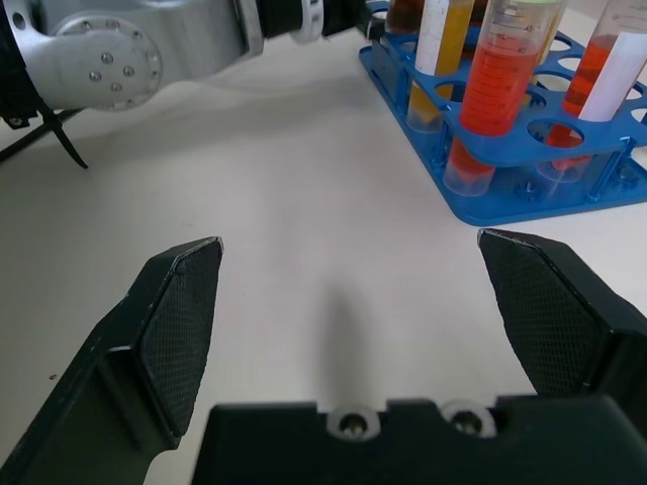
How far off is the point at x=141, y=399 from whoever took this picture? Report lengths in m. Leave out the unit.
0.064

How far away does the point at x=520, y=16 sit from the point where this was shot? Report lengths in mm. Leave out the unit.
165

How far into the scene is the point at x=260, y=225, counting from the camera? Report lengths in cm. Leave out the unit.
21.9

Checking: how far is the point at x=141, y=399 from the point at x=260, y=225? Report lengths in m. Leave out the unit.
0.160

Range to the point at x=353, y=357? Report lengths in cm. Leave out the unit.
16.5

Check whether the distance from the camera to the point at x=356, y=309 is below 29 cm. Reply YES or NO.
YES.

